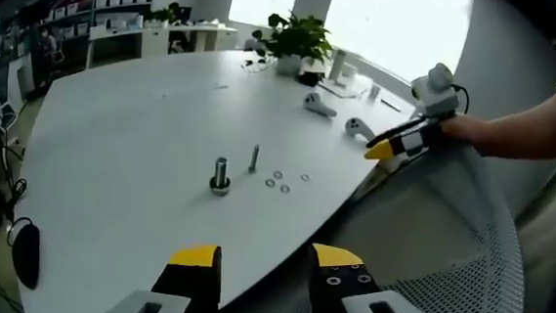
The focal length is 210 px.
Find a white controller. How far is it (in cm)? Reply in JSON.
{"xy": [312, 103], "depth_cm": 71.3}
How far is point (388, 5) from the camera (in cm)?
168.8
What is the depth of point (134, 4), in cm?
327.2
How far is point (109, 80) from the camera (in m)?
0.65
